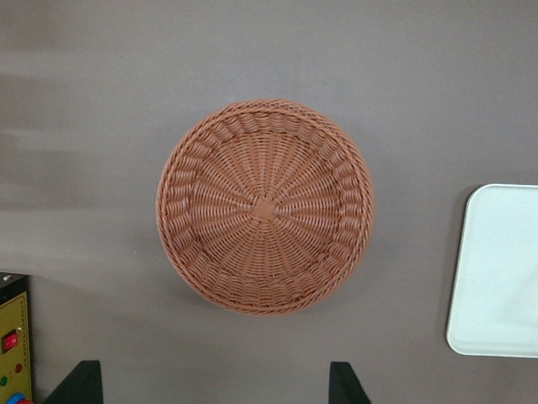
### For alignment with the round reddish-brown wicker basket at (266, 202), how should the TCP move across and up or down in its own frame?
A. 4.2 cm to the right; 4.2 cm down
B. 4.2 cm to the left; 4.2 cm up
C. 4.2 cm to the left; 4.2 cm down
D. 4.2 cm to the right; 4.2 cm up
D

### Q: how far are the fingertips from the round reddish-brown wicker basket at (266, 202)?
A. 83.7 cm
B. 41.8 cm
B

